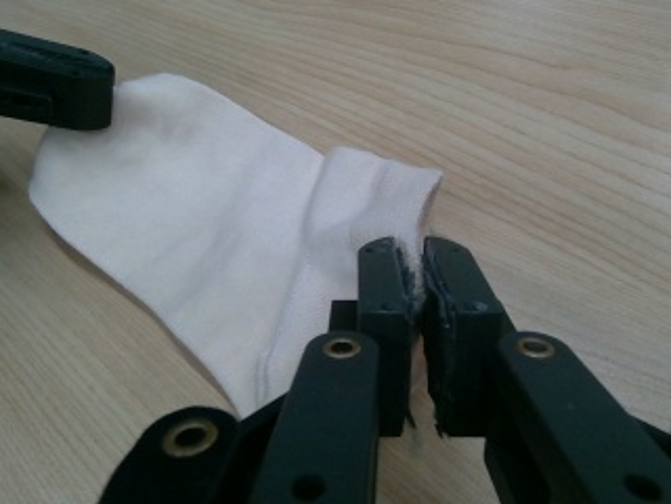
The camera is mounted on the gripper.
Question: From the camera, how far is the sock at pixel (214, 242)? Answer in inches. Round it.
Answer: About 6 in.

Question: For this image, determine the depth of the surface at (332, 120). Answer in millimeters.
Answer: About 197 mm.

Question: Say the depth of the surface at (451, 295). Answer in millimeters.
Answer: About 78 mm.

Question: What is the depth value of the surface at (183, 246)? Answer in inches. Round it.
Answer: About 7 in.

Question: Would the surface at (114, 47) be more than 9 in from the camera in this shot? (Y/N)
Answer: Y.

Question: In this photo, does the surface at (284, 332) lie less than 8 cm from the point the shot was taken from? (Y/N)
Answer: N.

